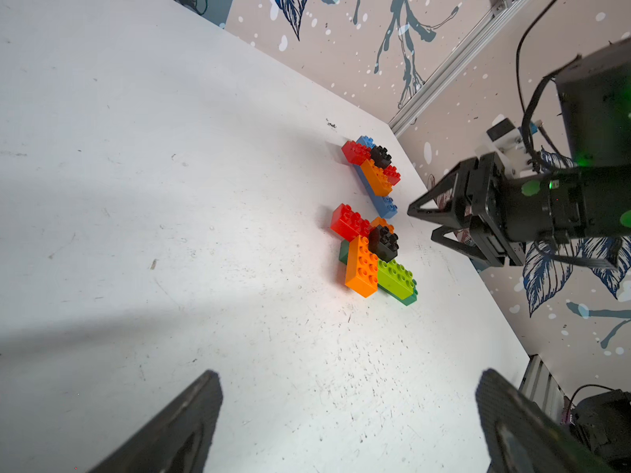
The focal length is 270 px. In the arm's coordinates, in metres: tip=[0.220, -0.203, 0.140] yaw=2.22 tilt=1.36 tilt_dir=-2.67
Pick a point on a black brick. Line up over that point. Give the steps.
Black brick: at (384, 243)
Spot straight below the gripper: (212, 448)
Gap right in the image ≈ 0.113 m
Gap up in the image ≈ 0.190 m
Image right, in the arm's axes = (cos(yaw), sin(yaw)) = (cos(2.22), sin(2.22)) = (-0.605, 0.797)
Image up, in the arm's axes = (-sin(yaw), cos(yaw)) = (-0.797, -0.605)
Move = gap right · image right + gap up · image up = 0.113 · (-0.605, 0.797) + 0.190 · (-0.797, -0.605) = (-0.220, -0.025) m
New position = tip + move = (0.220, -0.203) + (-0.220, -0.025) = (0.000, -0.228) m
Length of the move = √((-0.220)² + (-0.025)²) = 0.221 m
Lined up already (within 0.02 m)? 0.221 ≥ 0.02, so no
